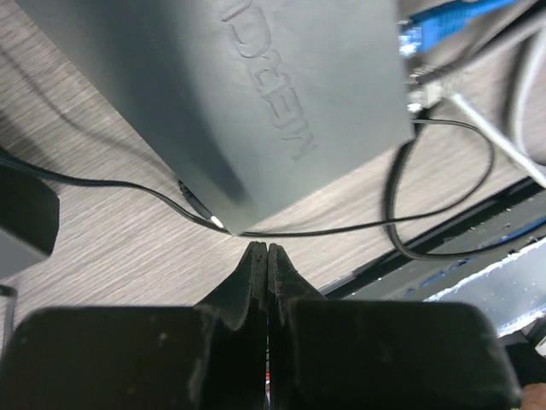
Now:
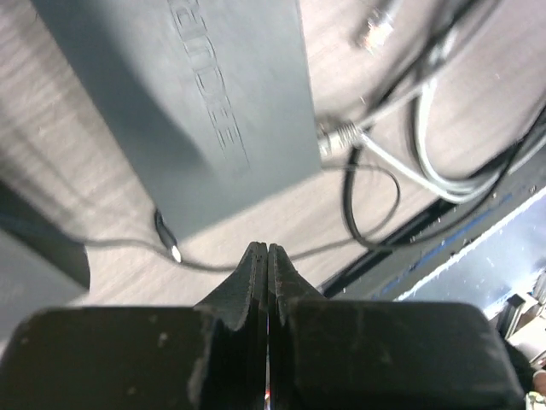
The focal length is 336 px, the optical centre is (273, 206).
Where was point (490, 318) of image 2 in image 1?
[527, 323]
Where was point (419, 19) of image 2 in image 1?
out of view
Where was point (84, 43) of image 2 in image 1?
out of view
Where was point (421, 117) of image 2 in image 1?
[535, 65]
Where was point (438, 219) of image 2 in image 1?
[508, 209]
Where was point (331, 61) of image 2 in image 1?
out of view
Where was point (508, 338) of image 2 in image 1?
[538, 347]
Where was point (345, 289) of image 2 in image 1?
[380, 279]
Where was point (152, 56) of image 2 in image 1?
out of view
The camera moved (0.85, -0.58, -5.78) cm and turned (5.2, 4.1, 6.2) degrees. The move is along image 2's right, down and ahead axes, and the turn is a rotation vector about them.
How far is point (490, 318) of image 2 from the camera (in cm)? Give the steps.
Match in image 1: (527, 323)
Lens distortion: small
Without the rotation = (527, 323) rotated by (-5.2, -4.1, -6.2) degrees = (511, 324)
Shift in x = 511 - 490 = 21 px
Pixels from centre = 511 - 273 = 238 px
Depth = (focal length × move right - pixels from centre × move ahead) / shift = (336 × 0.85 - 238 × (-5.78)) / 21 = (285.6 - (-1375.64)) / 21 = 1661.24 / 21 = 79.1 cm
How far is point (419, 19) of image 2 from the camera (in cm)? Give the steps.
Match in image 1: out of view, so can't triangulate
Estimated depth ≈ 21.6 cm
